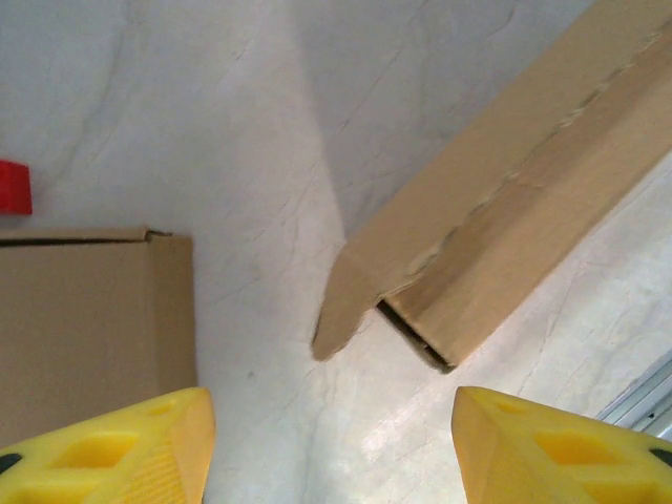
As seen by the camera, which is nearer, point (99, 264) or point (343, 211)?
point (99, 264)

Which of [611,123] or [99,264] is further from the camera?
[99,264]

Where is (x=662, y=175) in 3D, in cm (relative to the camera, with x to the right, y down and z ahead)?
(21.7, -5.1, 26.6)

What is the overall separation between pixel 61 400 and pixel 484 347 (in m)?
0.251

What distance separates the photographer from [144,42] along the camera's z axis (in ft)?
0.852

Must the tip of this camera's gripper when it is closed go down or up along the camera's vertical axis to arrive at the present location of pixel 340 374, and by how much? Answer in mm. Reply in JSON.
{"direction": "down", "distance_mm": 43}

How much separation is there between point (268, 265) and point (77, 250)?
10.7cm

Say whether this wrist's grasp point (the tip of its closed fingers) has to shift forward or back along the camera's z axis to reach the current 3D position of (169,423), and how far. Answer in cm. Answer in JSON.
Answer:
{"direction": "back", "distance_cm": 2.1}

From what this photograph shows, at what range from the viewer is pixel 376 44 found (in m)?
0.262

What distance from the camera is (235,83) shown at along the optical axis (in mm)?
261

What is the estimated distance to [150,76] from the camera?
0.854ft

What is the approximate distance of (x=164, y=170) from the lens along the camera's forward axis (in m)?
0.262

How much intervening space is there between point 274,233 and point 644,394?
0.869ft

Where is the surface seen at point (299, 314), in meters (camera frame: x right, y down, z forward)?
(-0.019, 0.039, 0.265)

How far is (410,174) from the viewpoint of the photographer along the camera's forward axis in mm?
264

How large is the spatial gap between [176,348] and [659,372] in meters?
0.310

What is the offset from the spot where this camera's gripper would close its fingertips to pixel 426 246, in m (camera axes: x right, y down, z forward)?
(0.021, -0.037, 0.002)

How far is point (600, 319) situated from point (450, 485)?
0.147 metres

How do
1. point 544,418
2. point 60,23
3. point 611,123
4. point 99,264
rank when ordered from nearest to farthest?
1. point 544,418
2. point 611,123
3. point 99,264
4. point 60,23

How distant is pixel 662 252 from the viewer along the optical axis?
0.878 ft

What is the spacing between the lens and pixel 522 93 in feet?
0.378

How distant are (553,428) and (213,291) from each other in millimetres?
224

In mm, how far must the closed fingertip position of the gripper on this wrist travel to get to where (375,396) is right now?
185

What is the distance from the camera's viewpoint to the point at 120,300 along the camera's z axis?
8.69 inches

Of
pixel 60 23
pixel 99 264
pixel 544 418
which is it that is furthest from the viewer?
pixel 60 23

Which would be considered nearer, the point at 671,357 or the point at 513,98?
the point at 513,98

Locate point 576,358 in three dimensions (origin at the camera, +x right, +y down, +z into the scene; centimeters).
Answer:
(16.2, 6.9, 26.8)
